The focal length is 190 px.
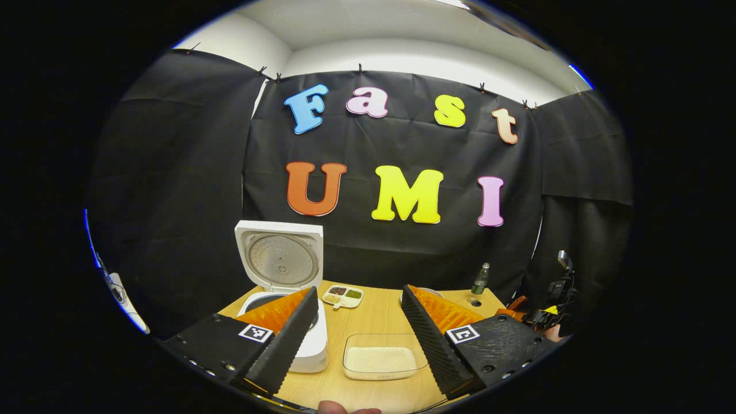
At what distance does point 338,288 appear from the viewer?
2.471 feet

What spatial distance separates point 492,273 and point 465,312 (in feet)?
3.430

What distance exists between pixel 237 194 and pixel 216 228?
0.240 m

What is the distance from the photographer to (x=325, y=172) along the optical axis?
2.880ft

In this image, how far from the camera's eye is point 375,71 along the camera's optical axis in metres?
0.773

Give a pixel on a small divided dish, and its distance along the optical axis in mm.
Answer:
(344, 296), 691 mm

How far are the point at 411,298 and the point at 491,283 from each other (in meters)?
1.080

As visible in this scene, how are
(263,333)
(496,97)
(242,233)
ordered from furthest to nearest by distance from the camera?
(496,97)
(242,233)
(263,333)

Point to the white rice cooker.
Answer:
(307, 348)

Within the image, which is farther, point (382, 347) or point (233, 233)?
point (233, 233)

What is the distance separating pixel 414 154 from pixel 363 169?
0.877ft

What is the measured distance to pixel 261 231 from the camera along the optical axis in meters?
0.384

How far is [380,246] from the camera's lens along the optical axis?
0.891m

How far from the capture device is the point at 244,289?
834mm

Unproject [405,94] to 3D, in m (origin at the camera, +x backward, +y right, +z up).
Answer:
(-0.791, 0.207, 0.703)

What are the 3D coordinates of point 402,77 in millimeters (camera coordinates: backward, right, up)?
(-770, 205, 841)

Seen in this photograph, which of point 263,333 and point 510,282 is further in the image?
point 510,282

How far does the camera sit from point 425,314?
3.73 inches

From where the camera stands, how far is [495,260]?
81.3cm
